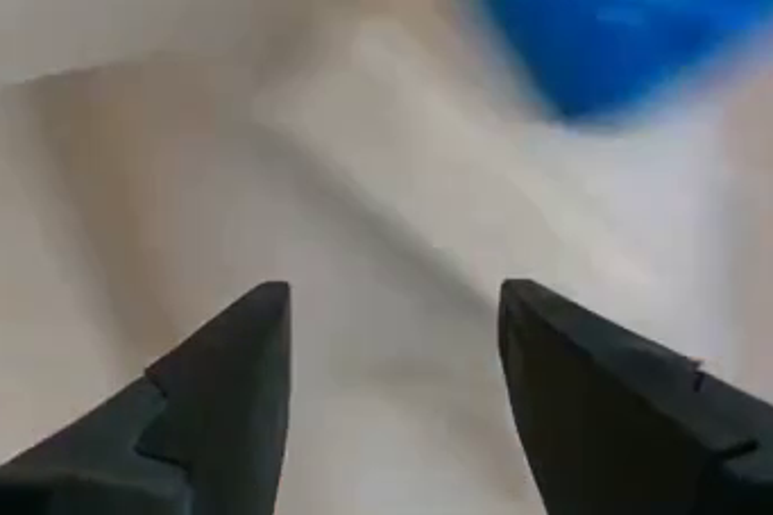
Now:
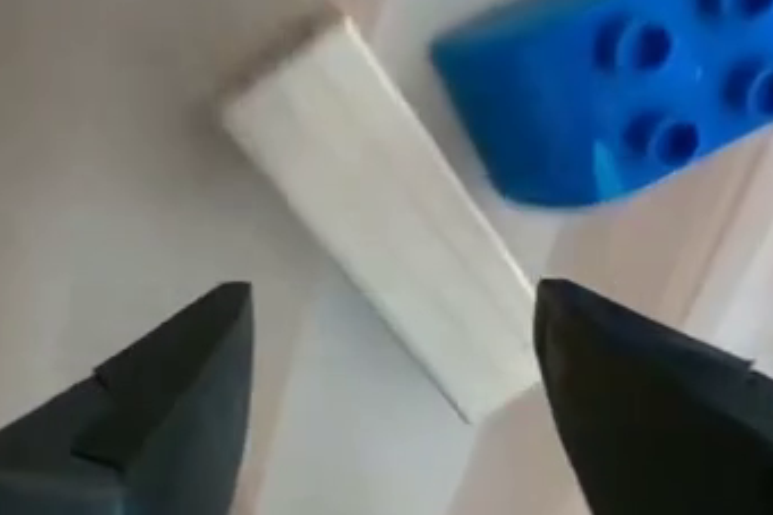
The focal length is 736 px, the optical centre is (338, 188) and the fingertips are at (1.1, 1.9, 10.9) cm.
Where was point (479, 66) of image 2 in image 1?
[523, 9]
